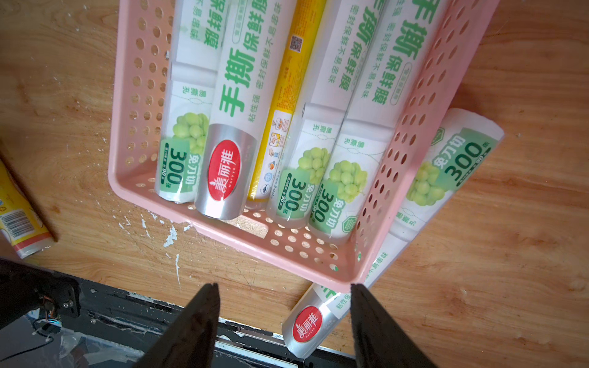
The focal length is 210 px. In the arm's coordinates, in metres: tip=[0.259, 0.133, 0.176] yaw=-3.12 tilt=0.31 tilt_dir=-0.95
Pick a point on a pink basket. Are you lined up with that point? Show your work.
Pink basket: at (223, 232)
Going straight down, the gripper lands at: (311, 206)
Gap right in the image ≈ -0.078 m
Gap up in the image ≈ -0.014 m
Image right, in the arm's axes = (cos(yaw), sin(yaw)) = (cos(-3.12), sin(-3.12)) = (-1.000, -0.022)
Image up, in the arm's axes = (-sin(yaw), cos(yaw)) = (0.022, -1.000)
Move = gap right × image right + gap up × image up = -0.078 × (-1.000, -0.022) + (-0.014) × (0.022, -1.000) = (0.078, 0.016) m
Goal = tip + move = (0.259, 0.133) + (0.078, 0.016) = (0.337, 0.149) m
Distance to move = √(0.078² + 0.016²) = 0.080 m
Lined up (within 0.02 m)? 0.080 ≥ 0.02, so no
